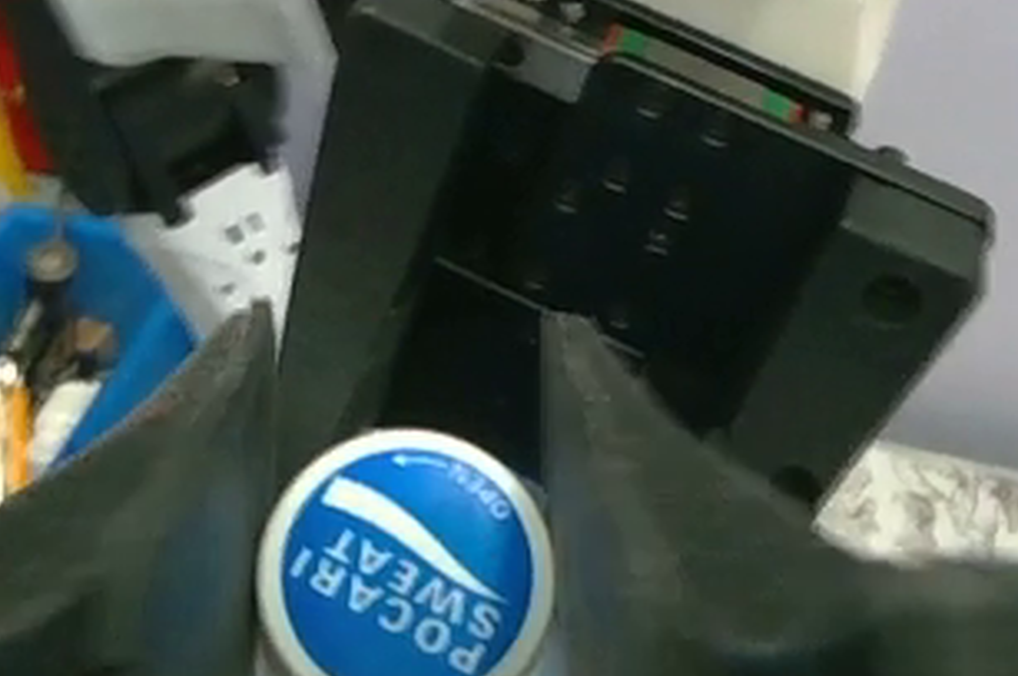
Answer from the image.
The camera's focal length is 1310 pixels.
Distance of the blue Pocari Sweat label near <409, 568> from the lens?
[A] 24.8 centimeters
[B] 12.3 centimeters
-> B
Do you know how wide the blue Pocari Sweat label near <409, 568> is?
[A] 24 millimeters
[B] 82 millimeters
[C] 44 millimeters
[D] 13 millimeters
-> A
